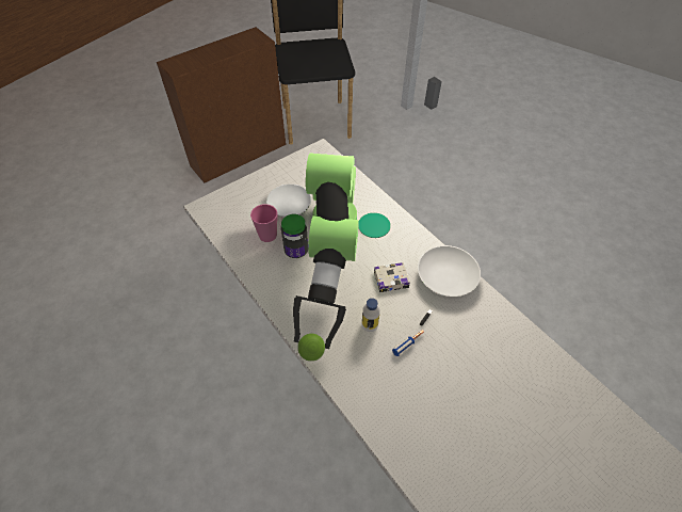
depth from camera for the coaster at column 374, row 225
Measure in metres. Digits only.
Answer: 1.55
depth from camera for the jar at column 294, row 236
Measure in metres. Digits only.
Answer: 1.38
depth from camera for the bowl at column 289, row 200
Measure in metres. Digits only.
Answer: 1.62
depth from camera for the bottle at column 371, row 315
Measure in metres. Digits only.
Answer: 1.26
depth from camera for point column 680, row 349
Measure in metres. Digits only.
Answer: 2.23
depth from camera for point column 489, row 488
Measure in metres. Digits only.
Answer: 1.08
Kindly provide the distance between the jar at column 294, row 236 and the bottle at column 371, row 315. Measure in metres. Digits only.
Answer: 0.33
